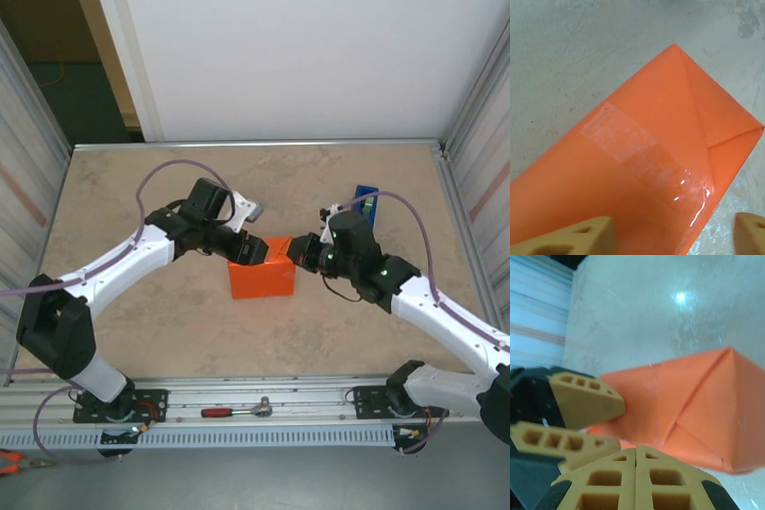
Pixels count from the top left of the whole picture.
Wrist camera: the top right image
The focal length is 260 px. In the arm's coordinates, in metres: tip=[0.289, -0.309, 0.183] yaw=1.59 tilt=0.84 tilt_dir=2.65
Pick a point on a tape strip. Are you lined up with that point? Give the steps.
Tape strip: at (634, 147)
Going straight down, the gripper lands at: (657, 222)
Gap right in the picture ≈ -0.010 m
Gap up in the picture ≈ 0.029 m
Picture right, in the arm's axes = (cos(yaw), sin(yaw)) = (cos(1.59), sin(1.59)) = (-0.019, 1.000)
Picture up, in the arm's axes = (-sin(yaw), cos(yaw)) = (-1.000, -0.019)
Move = gap right × picture right + gap up × picture up = -0.010 × (-0.019, 1.000) + 0.029 × (-1.000, -0.019) = (-0.029, -0.011) m
Goal = tip + move = (0.289, -0.309) + (-0.029, -0.011) = (0.260, -0.320) m
Distance to move = √((-0.029)² + (-0.011)²) = 0.031 m
Lined up (within 0.02 m)? 0.031 ≥ 0.02, so no
